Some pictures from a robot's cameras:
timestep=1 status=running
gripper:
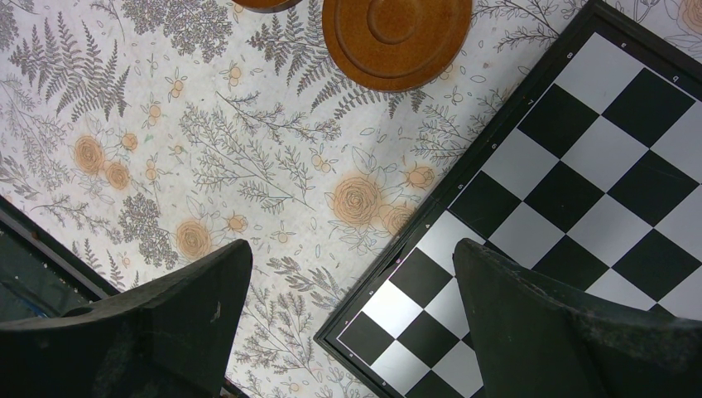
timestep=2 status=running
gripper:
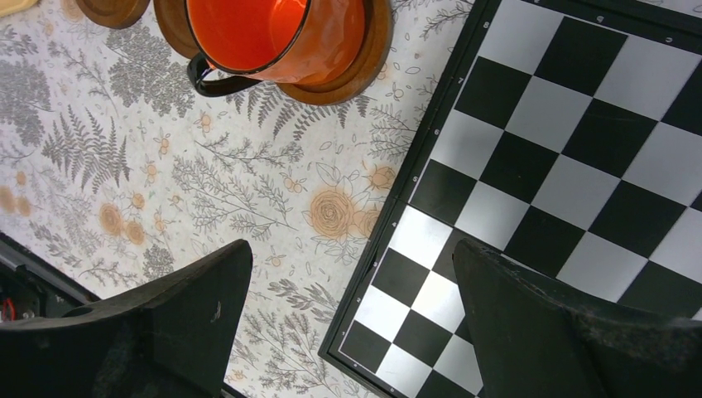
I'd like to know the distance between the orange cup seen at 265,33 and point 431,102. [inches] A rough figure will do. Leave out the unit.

5

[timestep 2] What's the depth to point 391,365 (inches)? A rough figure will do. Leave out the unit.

11

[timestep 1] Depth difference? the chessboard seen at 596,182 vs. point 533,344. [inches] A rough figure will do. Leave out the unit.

6

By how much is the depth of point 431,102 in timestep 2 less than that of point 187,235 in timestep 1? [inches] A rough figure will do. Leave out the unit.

4

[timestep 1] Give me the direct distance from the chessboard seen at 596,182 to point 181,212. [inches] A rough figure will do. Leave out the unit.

14

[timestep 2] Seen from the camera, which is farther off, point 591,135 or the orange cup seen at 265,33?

orange cup seen at 265,33

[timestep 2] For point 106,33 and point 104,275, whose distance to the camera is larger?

point 104,275

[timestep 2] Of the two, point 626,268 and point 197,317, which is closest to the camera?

point 197,317

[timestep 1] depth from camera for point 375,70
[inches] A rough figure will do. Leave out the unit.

11

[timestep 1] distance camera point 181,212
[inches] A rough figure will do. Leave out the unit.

14

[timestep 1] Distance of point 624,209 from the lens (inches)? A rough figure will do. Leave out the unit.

9

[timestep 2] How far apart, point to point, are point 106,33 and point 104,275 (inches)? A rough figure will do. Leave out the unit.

11

